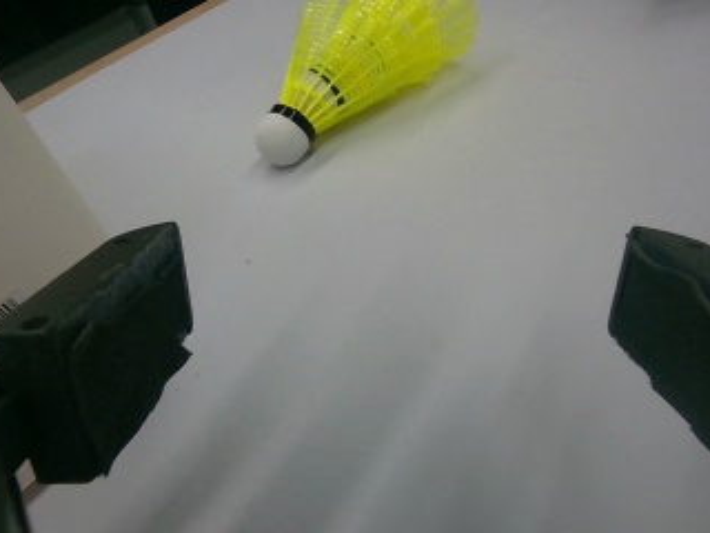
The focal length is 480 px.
Please determine how far apart the shuttlecock located at x=371, y=61 and the point at x=163, y=32 are. I need it in centimeters. A rough figure will do. Leave out the unit. 36
I need the actual distance from the point at x=575, y=172 to the point at x=633, y=43, not the on-screen one. I need it in centimeters. A rough figure will do. Leave out the unit. 13
Give the range difference of the point at x=340, y=145 relative to the point at x=398, y=185. I need it in centimeters. A rough figure will do. Leave out the unit. 3
distance from camera to the shuttlecock located at x=371, y=61 (centimeters)? A rough figure will do. Leave out the unit. 24
I want the one farther from the camera, the point at x=575, y=172 or the point at x=140, y=240. point at x=575, y=172
Given the point at x=302, y=194 and the point at x=633, y=43, return the one closer to the camera. point at x=302, y=194
how far apart the point at x=302, y=194 and the point at x=140, y=240
I need it in centimeters. A rough figure will do. Leave out the unit. 14
